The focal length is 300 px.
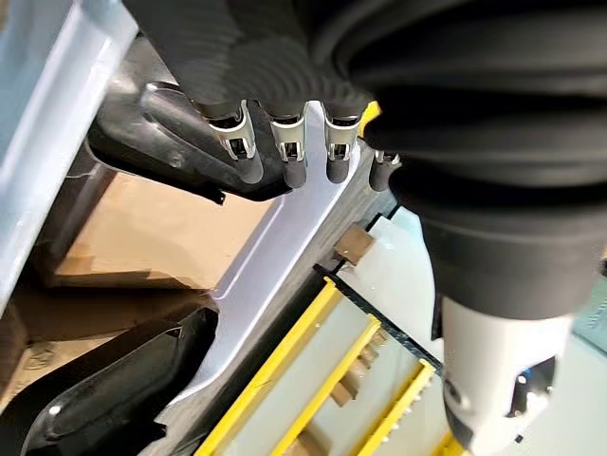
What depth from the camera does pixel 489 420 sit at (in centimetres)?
7.4

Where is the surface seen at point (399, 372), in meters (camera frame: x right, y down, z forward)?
(0.361, 0.514, 1.198)

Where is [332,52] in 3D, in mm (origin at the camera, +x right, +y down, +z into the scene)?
(5, -41, 63)

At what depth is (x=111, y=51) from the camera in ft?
0.52

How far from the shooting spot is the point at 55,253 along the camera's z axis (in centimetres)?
30.6

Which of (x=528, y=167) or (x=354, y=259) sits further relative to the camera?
(x=354, y=259)

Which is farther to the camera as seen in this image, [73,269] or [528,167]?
[73,269]

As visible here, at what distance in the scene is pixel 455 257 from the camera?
0.204 feet

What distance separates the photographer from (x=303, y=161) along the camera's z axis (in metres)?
0.17

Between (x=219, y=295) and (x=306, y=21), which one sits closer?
(x=306, y=21)

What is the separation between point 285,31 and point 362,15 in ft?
0.07

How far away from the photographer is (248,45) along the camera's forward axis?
2.76 inches

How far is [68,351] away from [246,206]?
0.29 meters

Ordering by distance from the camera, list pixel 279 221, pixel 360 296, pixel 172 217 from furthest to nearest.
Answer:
pixel 360 296 > pixel 279 221 > pixel 172 217

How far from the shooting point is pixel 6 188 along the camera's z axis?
0.17 meters

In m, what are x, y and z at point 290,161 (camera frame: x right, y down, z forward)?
(-0.011, -0.046, 0.165)

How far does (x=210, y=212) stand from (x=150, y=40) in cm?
36.7

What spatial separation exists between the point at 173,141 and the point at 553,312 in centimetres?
37.7

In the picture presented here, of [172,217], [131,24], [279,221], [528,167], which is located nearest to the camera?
[528,167]

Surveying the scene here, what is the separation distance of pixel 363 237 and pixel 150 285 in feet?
3.94

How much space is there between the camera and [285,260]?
0.59 meters

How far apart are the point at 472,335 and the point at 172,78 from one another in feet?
1.16

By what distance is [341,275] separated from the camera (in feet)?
4.92
